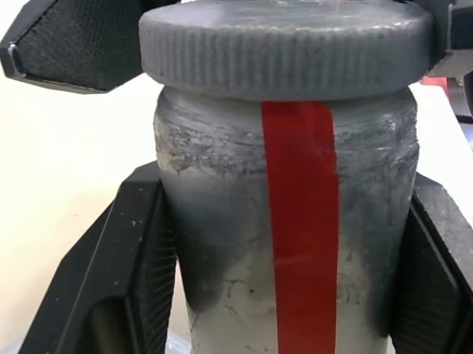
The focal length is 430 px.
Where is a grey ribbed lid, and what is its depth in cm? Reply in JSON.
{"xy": [265, 50], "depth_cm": 5.6}
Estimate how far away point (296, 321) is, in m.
0.070
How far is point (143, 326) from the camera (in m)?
0.064
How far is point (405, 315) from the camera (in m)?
0.073
